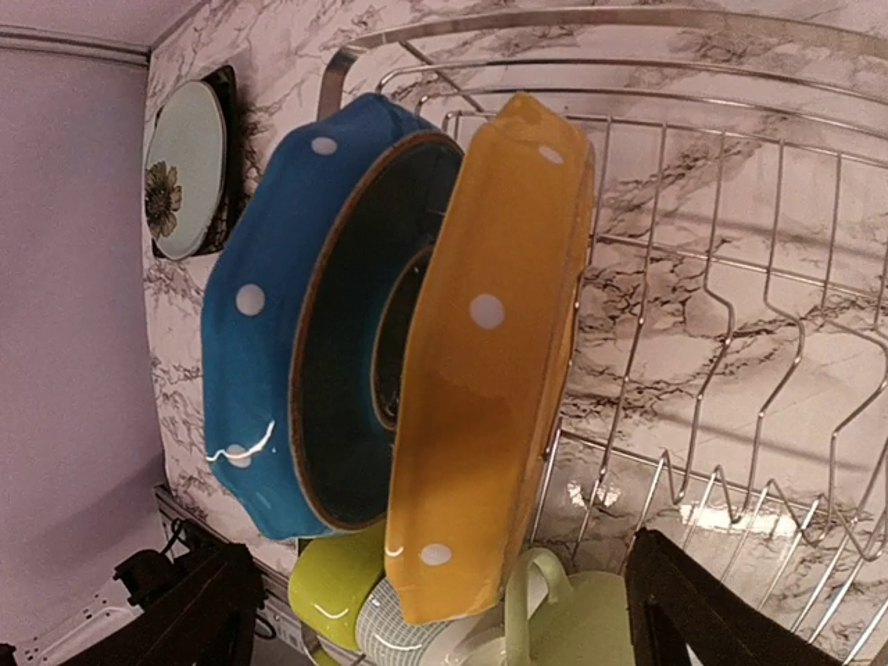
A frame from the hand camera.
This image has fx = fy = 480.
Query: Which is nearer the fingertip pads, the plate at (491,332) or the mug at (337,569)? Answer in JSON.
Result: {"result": "plate"}
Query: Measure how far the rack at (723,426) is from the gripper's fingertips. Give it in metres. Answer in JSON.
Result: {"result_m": 0.20}
